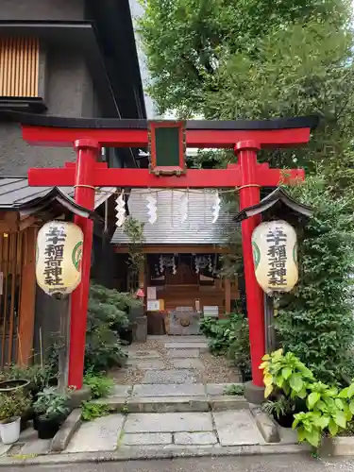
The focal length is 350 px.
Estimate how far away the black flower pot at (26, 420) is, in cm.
525.8
